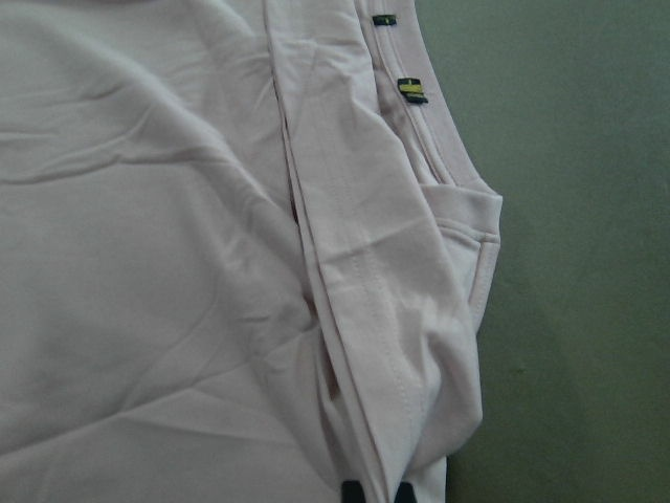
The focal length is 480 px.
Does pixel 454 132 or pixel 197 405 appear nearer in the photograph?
pixel 197 405

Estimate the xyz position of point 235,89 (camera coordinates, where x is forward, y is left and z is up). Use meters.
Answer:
(0.249, 0.052, 0.083)

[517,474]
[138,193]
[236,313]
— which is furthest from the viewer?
[138,193]

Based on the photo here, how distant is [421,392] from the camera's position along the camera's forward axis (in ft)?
0.555

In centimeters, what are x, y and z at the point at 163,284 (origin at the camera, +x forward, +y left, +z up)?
(21.5, 7.7, -1.5)

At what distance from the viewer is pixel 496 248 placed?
211 millimetres

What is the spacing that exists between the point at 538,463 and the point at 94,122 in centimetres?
25.6

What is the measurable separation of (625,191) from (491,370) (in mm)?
106

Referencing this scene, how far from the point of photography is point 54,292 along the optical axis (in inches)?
8.51

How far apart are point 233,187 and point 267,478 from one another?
5.02 inches

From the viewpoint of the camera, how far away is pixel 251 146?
23.8cm

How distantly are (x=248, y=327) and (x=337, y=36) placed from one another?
0.157 m

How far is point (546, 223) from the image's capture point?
218mm

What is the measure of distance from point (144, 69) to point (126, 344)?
14.4cm

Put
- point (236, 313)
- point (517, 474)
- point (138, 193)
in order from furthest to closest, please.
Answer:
point (138, 193), point (236, 313), point (517, 474)

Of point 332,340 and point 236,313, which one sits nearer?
point 332,340

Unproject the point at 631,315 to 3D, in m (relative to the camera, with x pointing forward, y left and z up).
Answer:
(0.203, -0.124, -0.028)

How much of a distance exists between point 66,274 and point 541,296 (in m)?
0.211

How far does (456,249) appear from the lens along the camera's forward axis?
8.14 inches

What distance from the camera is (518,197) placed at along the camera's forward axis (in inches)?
8.78

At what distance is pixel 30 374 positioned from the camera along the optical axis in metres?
0.204

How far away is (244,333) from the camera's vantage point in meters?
0.206
